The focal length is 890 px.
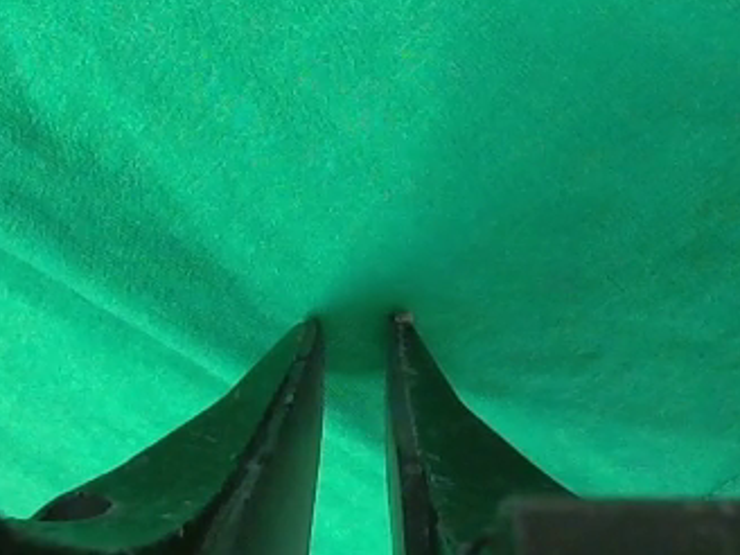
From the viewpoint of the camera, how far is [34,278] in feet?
0.526

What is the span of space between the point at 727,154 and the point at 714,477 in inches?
2.77

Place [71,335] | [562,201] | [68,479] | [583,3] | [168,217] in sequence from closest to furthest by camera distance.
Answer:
[583,3]
[562,201]
[168,217]
[71,335]
[68,479]

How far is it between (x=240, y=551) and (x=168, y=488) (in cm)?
1.1

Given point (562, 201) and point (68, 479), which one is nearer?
point (562, 201)

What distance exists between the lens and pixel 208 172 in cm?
13.3

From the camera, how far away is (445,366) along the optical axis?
0.151m

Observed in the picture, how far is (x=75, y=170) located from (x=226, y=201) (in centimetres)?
2.5

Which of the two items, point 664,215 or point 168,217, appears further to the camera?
point 168,217

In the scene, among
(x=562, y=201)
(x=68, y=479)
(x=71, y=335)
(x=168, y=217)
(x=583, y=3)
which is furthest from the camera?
(x=68, y=479)

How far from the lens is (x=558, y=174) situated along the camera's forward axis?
0.118 metres

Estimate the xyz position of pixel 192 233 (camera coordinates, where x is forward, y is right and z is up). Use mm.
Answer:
(143, -28, 7)

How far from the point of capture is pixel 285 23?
112 mm

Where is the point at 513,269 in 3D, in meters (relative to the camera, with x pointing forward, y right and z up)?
(0.132, 0.021, 0.001)

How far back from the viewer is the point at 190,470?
0.087 meters

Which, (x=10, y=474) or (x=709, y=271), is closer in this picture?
(x=709, y=271)

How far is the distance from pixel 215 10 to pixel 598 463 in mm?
103

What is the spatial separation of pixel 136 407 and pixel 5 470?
57 millimetres

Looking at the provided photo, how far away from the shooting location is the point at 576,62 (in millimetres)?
106

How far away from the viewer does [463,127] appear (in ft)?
0.382

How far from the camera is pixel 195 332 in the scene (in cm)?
15.8

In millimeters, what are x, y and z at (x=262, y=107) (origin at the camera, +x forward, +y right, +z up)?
(123, -15, 24)

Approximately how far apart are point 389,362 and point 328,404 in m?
0.038
